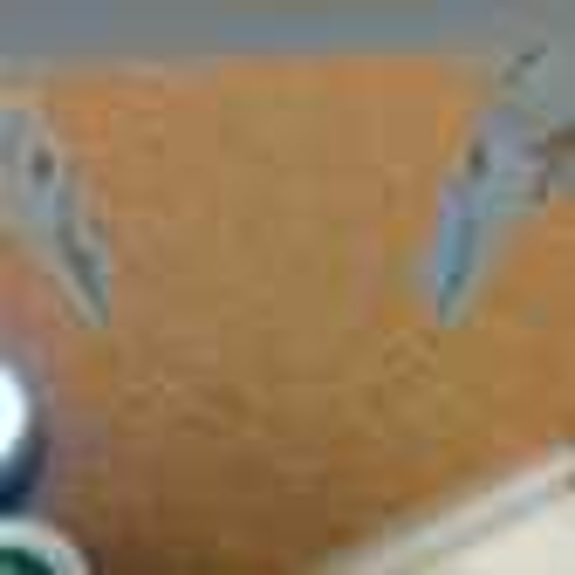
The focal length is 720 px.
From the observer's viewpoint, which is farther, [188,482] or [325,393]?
[325,393]

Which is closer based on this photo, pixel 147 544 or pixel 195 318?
pixel 147 544

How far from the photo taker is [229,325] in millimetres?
372

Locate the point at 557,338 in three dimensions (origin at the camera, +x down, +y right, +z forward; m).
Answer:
(0.028, 0.145, 0.399)

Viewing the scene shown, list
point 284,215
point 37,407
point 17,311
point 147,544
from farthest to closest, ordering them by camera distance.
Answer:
point 284,215
point 17,311
point 37,407
point 147,544

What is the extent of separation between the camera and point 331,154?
44.9cm

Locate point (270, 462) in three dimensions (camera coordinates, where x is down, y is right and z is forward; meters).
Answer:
(0.081, -0.011, 0.335)

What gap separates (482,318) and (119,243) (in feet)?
0.67

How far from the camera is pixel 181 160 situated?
42.7 cm

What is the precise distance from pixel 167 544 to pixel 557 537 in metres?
0.27

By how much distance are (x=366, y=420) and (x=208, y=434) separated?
0.08 metres

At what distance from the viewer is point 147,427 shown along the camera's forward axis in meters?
0.34

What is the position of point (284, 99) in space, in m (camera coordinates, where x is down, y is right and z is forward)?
(-0.123, -0.007, 0.469)

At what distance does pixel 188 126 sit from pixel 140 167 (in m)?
0.04

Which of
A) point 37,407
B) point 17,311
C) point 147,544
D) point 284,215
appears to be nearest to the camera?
point 147,544

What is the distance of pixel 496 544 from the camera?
445 millimetres

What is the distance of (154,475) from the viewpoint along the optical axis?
324mm

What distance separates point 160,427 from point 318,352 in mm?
88

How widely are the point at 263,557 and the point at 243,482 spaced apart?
34 millimetres

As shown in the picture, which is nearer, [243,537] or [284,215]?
[243,537]

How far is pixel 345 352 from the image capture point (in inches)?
14.70

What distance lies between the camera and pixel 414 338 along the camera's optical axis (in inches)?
15.14

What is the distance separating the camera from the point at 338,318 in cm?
38.4
